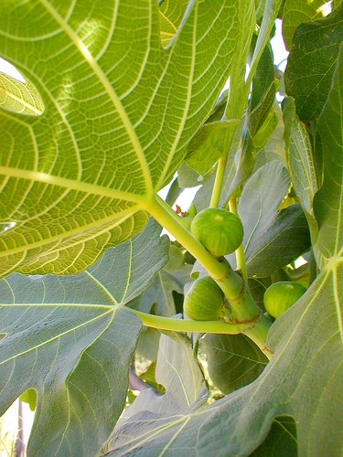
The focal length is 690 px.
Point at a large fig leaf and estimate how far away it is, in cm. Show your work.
Location: (271, 222)
Edges: (267, 163), (272, 273)
Apparent span = √((272 - 267)² + (273 - 163)²) = 110 px
True span ≈ 8.0 cm
Distance from the camera = focal length · true span / apparent span = 690 · 8.0 / 110 = 50.2 cm
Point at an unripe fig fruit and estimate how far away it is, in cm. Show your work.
Location: (218, 230)
Edges: (195, 217), (240, 244)
Apparent span = √((240 - 195)² + (244 - 217)²) = 52 px
True span ≈ 3.1 cm
Distance from the camera = focal length · true span / apparent span = 690 · 3.1 / 52 = 41.1 cm
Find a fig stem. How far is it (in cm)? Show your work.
Location: (220, 277)
Edges: (151, 200), (266, 354)
Apparent span = √((266 - 151)² + (354 - 200)²) = 192 px
True span ≈ 11.7 cm
Distance from the camera = focal length · true span / apparent span = 690 · 11.7 / 192 = 42.0 cm
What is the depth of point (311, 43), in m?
0.44
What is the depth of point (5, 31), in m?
0.31
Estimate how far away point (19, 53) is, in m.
0.32
